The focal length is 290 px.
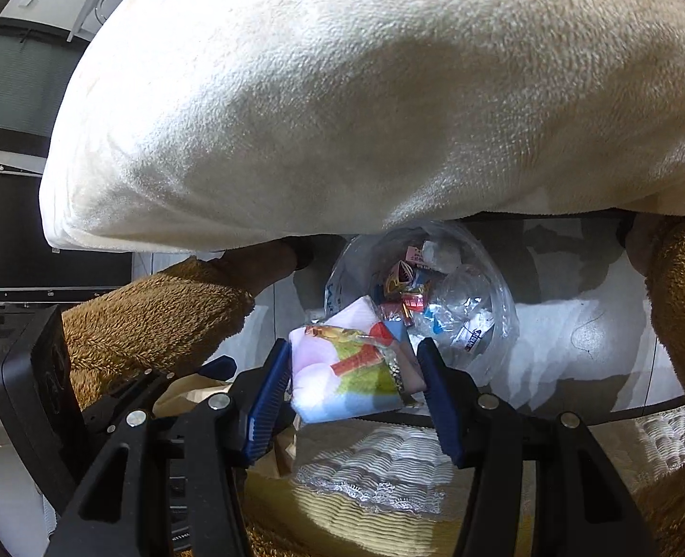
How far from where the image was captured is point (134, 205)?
153mm

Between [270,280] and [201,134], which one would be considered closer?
[201,134]

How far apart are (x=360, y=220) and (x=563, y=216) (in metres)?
0.39

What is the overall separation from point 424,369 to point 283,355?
0.05 m

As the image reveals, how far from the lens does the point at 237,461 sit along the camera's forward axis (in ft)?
0.21

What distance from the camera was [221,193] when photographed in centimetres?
14.0

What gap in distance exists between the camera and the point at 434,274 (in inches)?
17.71

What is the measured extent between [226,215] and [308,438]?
0.33 meters

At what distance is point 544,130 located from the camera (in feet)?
0.22

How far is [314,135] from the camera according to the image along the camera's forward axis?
0.303 feet

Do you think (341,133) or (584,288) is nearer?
(341,133)

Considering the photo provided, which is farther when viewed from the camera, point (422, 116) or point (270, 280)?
point (270, 280)

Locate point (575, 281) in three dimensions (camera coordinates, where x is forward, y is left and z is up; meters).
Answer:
(0.360, -0.373, -0.007)

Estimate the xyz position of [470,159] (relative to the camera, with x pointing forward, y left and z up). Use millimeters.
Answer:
(94, -47, 44)

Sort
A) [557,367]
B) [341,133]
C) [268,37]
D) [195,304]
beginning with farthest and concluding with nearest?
1. [557,367]
2. [195,304]
3. [341,133]
4. [268,37]

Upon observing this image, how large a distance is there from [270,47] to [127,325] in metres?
0.30

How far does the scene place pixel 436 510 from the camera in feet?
0.68

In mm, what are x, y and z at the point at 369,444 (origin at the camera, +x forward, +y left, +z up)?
(349, -35, -223)

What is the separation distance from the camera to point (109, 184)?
0.13 m

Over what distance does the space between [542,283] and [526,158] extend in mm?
401

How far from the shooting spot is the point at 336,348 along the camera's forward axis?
4.14 inches

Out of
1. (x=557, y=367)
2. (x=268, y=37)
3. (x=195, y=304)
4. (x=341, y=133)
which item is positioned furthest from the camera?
(x=557, y=367)

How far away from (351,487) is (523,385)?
33.2cm
